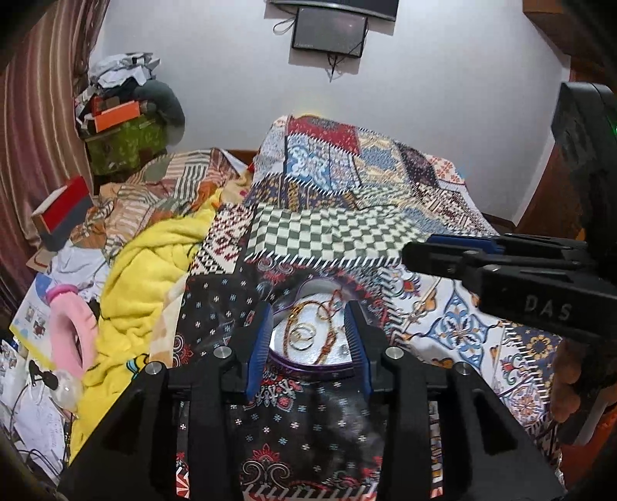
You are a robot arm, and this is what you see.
Question: what is distance between the point at x=511, y=279 and the point at x=426, y=159
(Unit: millimeters)
Answer: 869 mm

Question: does the point at x=198, y=141 exceed 1000 mm in distance from the camera
(yes/no)
Answer: yes

Question: Quick one: the point at x=511, y=279 nearer the lens than the point at x=324, y=237? (yes/no)
Answer: yes

Question: How far would I have to move to get from the point at x=324, y=237 to the point at x=198, y=141 in a straight line? (Unit: millimeters)
Answer: 1526 mm

Question: How far does the point at x=278, y=193 sit from the point at x=454, y=209? (Unit: millimeters)
Answer: 535 mm

Question: How far back from the lens is the point at x=454, y=209? (Unit: millimeters)
Answer: 631 mm

Question: Quick sanity check: the point at x=278, y=193 more than 210 mm out from the camera? (yes/no)
Answer: yes

Question: From this vantage point, how far off is the point at x=472, y=107? (Unit: millimeters)
Answer: 1144 mm

